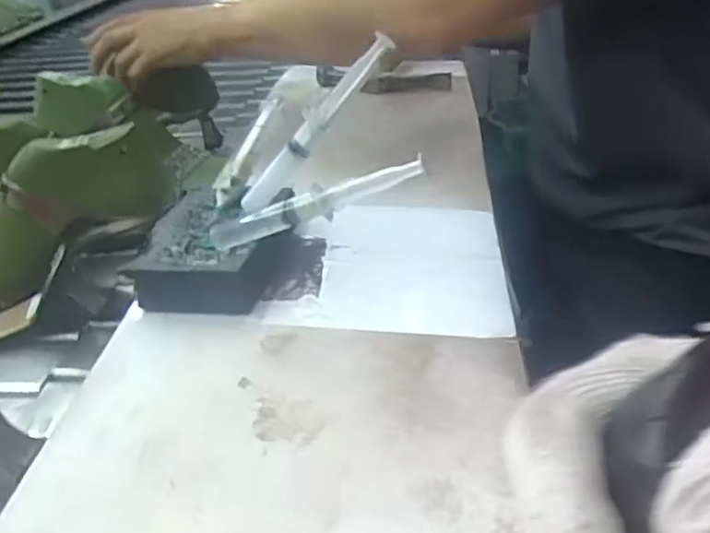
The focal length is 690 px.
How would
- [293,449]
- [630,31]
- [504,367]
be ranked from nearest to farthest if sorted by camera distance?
[293,449], [504,367], [630,31]

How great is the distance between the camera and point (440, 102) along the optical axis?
778mm

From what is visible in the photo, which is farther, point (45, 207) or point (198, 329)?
point (45, 207)

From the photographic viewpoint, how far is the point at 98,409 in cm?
37.4

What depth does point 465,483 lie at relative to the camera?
31.2cm

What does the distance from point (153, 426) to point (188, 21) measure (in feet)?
1.799

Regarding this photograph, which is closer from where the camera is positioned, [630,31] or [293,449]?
[293,449]

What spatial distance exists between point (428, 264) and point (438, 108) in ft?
1.052

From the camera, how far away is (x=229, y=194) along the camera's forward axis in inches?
19.83

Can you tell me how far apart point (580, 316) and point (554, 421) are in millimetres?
753

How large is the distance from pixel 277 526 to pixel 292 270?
0.699ft

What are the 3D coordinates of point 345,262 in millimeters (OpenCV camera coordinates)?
(-7, -3, 495)

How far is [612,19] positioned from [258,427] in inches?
21.97

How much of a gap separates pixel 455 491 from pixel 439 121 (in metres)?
0.496

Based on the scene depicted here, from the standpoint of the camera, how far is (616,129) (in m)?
0.745

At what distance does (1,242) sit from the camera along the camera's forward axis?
1.783 feet

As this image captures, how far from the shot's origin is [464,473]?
316mm

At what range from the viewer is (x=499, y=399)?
356mm

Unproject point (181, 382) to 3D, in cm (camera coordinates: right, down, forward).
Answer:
(-9.9, 6.6, 39.1)

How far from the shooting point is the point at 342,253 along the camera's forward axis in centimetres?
50.5

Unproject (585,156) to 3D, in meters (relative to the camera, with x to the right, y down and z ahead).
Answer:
(0.266, -0.127, 0.793)

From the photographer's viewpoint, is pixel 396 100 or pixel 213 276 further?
pixel 396 100

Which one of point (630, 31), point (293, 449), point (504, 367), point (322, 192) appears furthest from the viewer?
point (630, 31)
